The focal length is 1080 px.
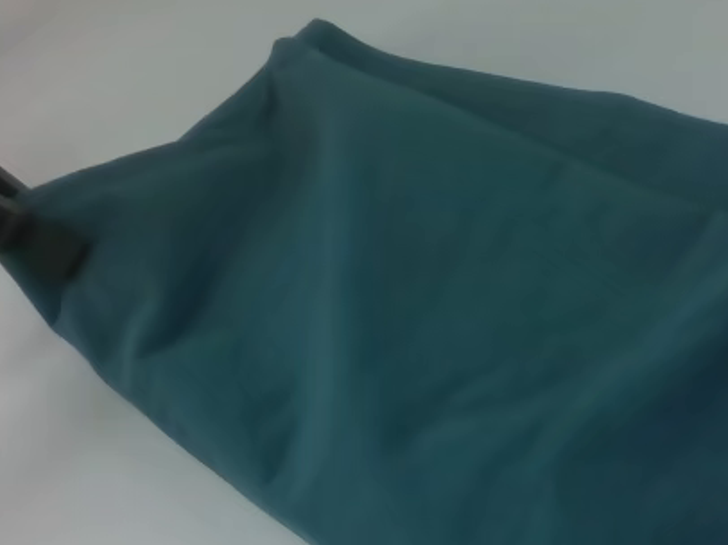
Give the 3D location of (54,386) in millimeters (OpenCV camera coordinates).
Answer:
(-126, 47, 451)

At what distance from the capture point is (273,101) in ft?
1.759

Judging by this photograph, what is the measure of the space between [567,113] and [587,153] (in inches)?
1.19

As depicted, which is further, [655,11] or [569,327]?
[655,11]

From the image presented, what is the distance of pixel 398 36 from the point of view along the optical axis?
56.0 cm

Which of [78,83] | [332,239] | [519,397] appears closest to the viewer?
[519,397]

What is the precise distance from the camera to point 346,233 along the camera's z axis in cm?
44.0

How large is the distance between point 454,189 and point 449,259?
0.135 feet

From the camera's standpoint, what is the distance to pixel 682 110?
441 mm

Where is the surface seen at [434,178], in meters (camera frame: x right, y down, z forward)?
(0.030, -0.039, 0.455)

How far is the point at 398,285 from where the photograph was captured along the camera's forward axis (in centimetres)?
41.4

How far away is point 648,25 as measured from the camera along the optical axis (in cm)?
49.2

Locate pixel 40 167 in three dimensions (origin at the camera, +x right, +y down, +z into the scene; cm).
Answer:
(-16.9, -5.4, 58.4)

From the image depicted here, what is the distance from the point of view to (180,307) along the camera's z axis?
434 mm

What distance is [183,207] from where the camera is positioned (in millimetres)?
466

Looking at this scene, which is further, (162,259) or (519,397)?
(162,259)

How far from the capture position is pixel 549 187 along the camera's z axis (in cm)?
42.9

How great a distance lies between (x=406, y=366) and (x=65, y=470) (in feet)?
0.450

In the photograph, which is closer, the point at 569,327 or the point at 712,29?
the point at 569,327

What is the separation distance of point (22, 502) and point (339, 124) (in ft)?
0.693

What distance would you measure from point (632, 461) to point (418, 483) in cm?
6.7

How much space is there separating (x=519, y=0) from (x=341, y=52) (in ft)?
0.300

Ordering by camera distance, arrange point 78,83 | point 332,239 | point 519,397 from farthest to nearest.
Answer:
point 78,83, point 332,239, point 519,397
